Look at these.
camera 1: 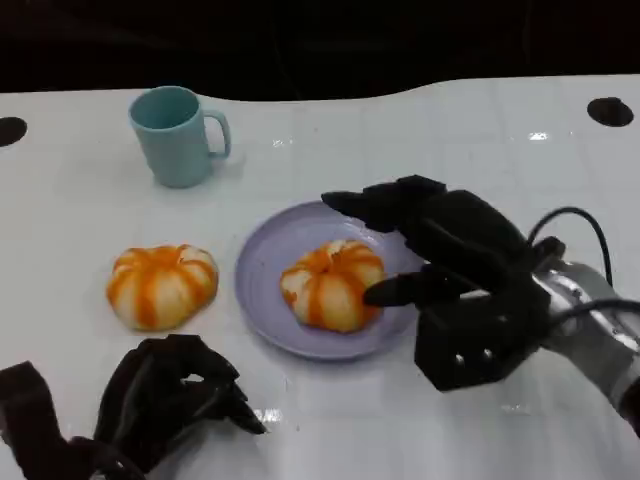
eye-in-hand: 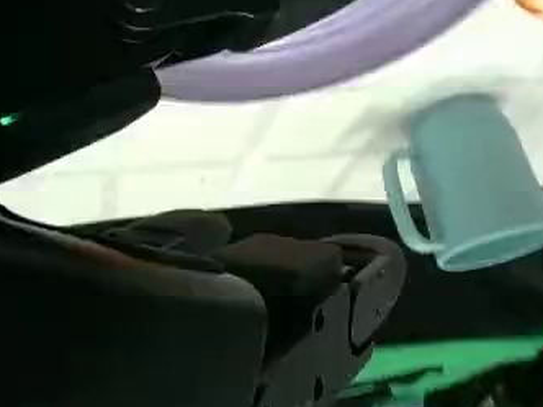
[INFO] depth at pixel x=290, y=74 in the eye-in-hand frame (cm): 30.3
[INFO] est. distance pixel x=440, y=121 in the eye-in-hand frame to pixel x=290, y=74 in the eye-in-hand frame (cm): 14.3
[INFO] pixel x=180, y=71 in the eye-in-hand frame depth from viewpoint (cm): 28.9
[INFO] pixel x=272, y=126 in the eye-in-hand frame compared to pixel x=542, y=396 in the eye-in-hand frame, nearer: pixel x=272, y=126 in the eye-in-hand frame
